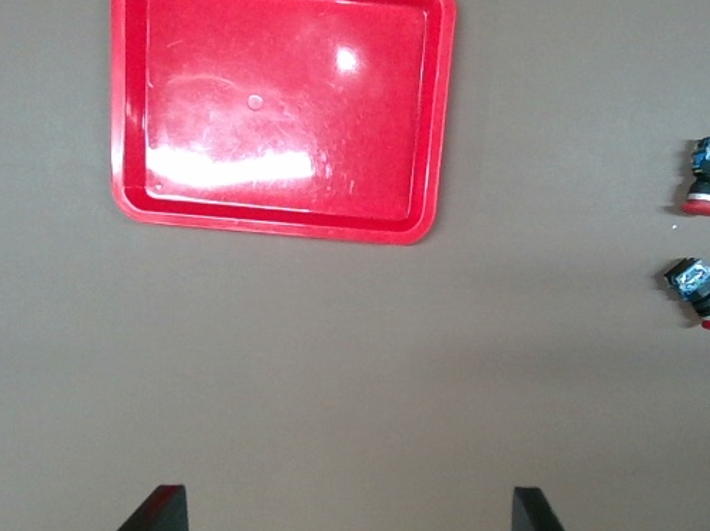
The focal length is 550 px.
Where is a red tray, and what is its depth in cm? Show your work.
Pixel: (281, 91)
Edge pixels: (111, 81), (443, 109)
Size in the image = sqrt((443 - 111)^2 + (109 - 81)^2) = 333 px
Actual size ≈ 33.3 cm
Distance = focal length * actual size / size in the image = 550 * 33.3 / 333 = 55.0 cm
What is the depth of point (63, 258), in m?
0.602
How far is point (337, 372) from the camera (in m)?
0.633
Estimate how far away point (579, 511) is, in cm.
67.3
